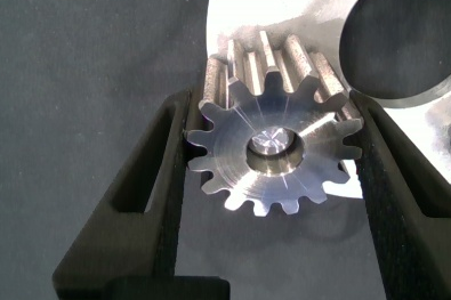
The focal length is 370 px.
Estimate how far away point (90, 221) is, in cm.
7.3
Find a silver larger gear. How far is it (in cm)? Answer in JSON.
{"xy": [279, 111], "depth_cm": 9.8}
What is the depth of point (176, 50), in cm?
13.5
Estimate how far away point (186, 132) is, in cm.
10.0
